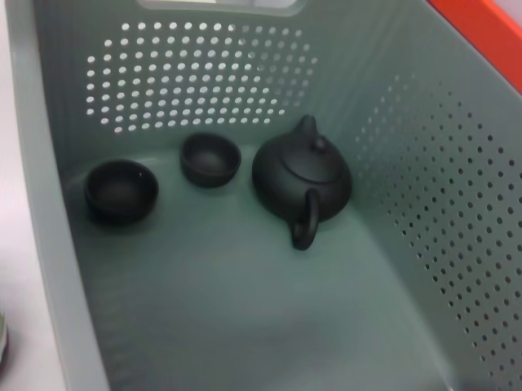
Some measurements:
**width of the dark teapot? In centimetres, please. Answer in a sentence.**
The true width of the dark teapot is 7.6 cm.

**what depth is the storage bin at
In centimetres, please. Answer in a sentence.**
The storage bin sits 34.8 cm from the camera.

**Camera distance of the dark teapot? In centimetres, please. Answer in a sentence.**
The dark teapot has a depth from the camera of 39.0 cm.

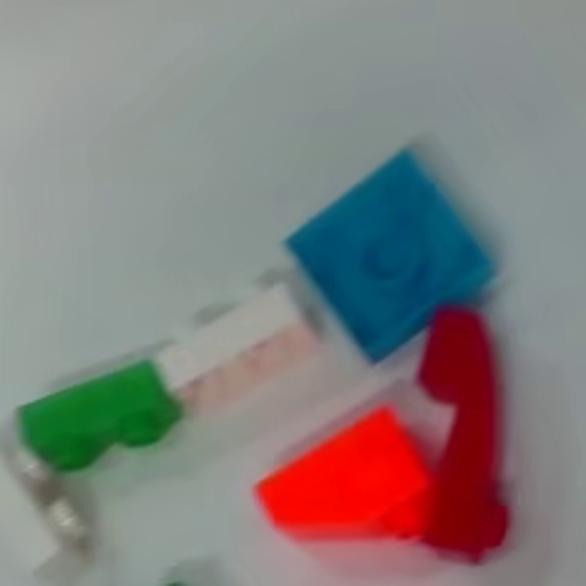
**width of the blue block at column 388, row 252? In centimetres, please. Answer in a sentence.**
The true width of the blue block at column 388, row 252 is 3.0 cm.

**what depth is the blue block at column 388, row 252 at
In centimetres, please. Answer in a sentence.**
The blue block at column 388, row 252 sits 31.3 cm from the camera.

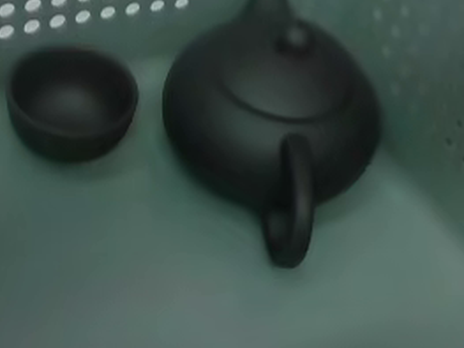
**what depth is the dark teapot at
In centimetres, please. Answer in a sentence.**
The dark teapot sits 39.5 cm from the camera.

